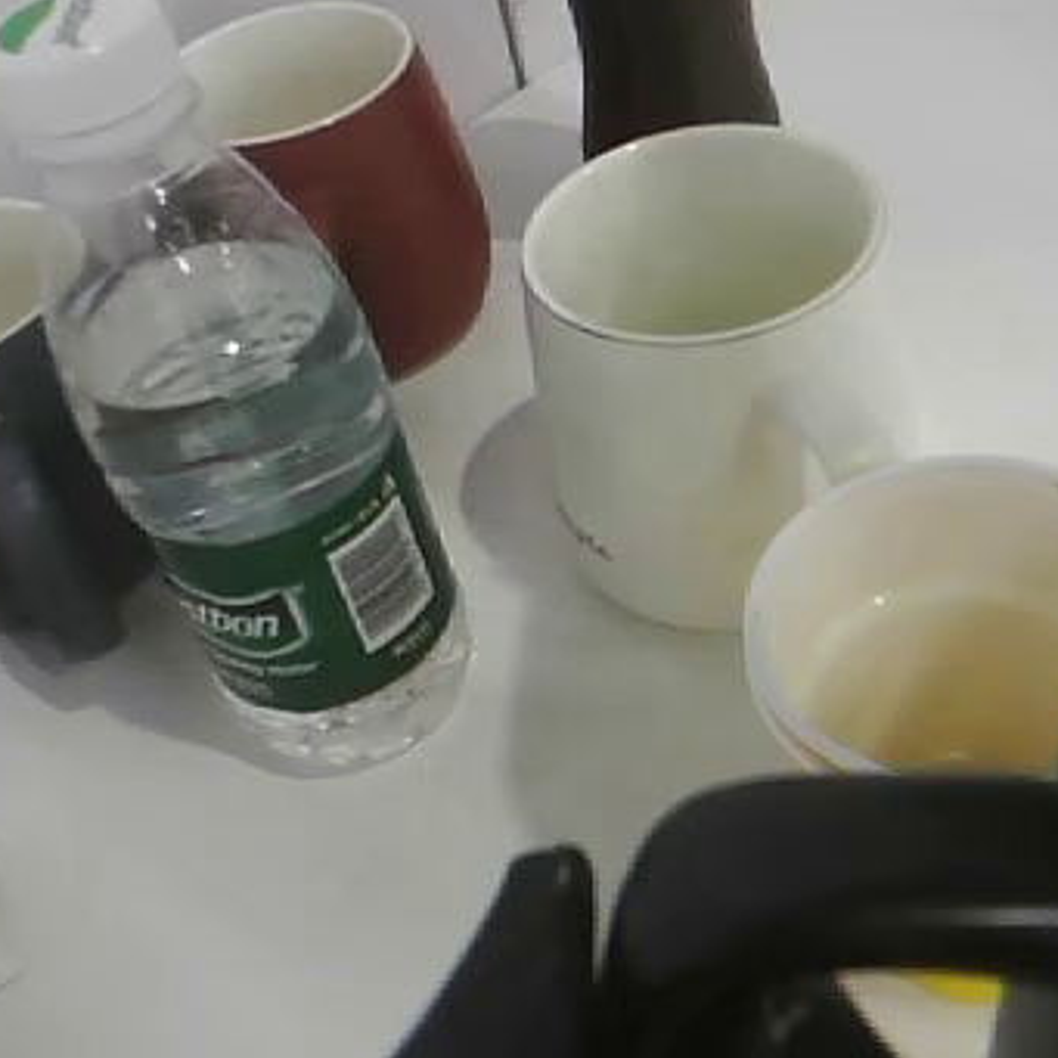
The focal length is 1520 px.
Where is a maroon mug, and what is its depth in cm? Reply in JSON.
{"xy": [355, 162], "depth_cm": 40.9}
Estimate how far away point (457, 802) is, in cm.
33.9
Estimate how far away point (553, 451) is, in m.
0.350
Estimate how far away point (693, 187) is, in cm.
36.2
